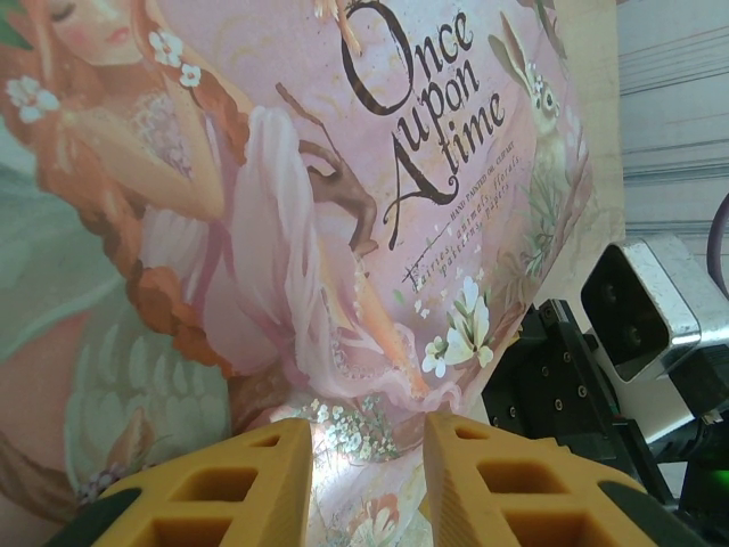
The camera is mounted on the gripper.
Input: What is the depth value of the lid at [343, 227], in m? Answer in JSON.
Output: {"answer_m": 0.104}
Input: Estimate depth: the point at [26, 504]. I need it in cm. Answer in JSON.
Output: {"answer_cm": 6.4}
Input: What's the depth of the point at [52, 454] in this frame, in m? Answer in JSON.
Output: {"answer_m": 0.066}
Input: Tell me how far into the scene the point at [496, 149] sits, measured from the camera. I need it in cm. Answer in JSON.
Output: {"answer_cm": 15.0}
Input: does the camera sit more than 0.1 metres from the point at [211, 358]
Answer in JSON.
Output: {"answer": false}
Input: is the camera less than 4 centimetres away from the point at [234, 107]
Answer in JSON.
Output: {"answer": false}
